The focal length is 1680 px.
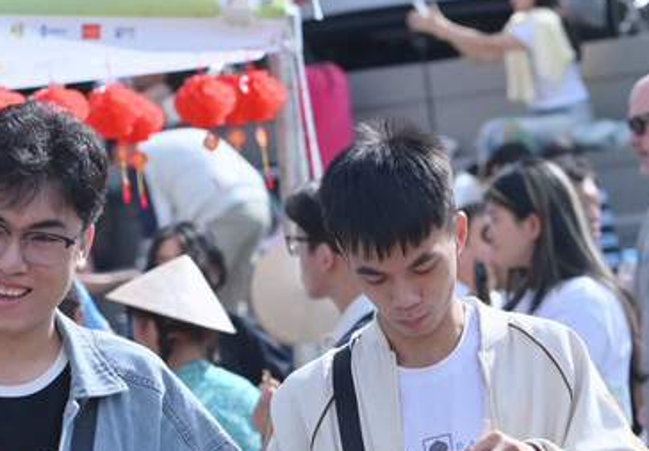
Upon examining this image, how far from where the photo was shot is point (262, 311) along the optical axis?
6.65 metres

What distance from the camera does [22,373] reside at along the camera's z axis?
2.82 meters

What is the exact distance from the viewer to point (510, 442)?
108 inches

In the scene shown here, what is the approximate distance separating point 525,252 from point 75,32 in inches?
65.6

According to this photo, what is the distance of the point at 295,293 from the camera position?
654 centimetres

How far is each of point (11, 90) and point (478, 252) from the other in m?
1.98

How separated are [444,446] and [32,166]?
90 cm

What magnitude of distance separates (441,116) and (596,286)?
6334 mm

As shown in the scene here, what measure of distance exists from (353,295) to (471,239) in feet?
6.48

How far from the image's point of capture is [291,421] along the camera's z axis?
124 inches

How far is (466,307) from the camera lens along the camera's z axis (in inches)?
127

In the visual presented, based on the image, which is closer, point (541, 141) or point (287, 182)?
point (287, 182)

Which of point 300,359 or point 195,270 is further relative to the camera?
point 300,359

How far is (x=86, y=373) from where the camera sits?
9.23 ft

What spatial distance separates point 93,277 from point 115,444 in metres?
4.07

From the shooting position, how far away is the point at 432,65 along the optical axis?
462 inches

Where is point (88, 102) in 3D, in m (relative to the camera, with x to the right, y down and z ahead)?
(-0.88, -0.46, 6.21)

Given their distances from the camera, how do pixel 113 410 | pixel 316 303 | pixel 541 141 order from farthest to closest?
pixel 541 141, pixel 316 303, pixel 113 410

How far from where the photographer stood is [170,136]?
847 centimetres

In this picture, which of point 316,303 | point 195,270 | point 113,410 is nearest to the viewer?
point 113,410

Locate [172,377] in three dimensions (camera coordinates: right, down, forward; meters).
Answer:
(-0.27, 0.27, 2.98)

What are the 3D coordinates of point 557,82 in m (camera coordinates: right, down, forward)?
(1.38, -0.85, 10.17)
